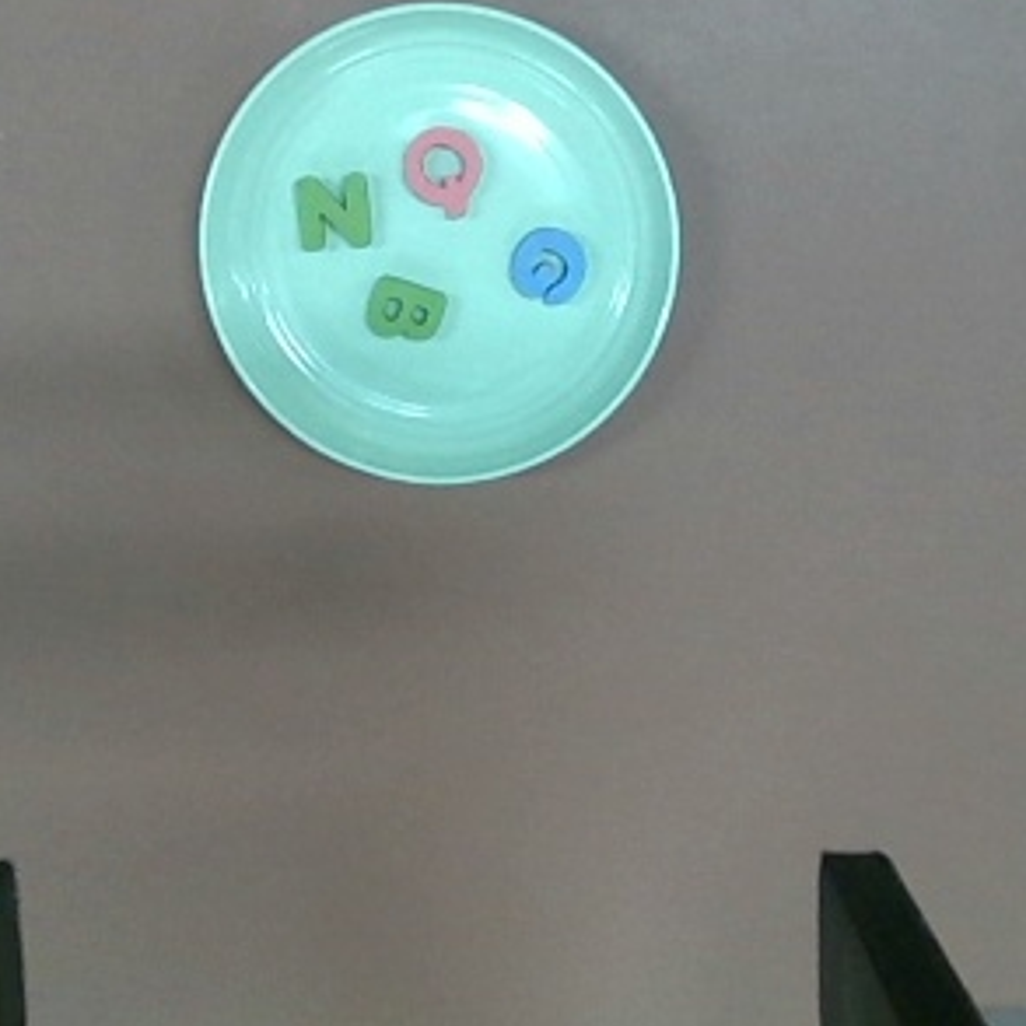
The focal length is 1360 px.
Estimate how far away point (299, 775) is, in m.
0.63
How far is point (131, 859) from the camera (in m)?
0.64
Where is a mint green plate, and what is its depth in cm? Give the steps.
Position in the image: (285, 365)
Edge pixels: (201, 245), (681, 245)
Size in the image = 681 - 201 = 480 px
Real size: about 19.8 cm
Distance = focal length * real size / size in the image = 1360 * 19.8 / 480 = 56.1 cm
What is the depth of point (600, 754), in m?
0.62
